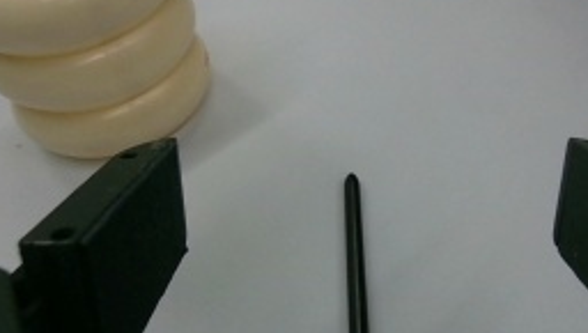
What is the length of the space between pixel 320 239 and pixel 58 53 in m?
0.134

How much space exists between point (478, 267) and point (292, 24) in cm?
20.0

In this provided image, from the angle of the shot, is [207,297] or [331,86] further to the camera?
[331,86]

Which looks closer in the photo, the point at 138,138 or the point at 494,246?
the point at 494,246

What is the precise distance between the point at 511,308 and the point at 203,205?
137 mm

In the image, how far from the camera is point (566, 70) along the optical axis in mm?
271

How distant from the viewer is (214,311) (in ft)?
0.654

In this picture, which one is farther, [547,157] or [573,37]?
[573,37]

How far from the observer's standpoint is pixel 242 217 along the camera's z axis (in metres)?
0.228

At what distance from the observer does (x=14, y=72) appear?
0.716ft

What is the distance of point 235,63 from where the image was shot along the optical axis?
0.304 m

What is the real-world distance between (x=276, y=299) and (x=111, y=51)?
0.408 feet

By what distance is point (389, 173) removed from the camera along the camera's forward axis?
0.236 metres

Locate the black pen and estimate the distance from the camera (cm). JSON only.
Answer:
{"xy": [357, 292], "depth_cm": 19.5}

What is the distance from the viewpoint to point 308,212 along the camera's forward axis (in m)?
0.225

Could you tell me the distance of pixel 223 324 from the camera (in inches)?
7.70

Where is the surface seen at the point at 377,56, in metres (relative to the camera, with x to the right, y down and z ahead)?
(0.051, -0.067, 0.296)

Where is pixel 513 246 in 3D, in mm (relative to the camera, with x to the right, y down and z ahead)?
(91, 33, 203)
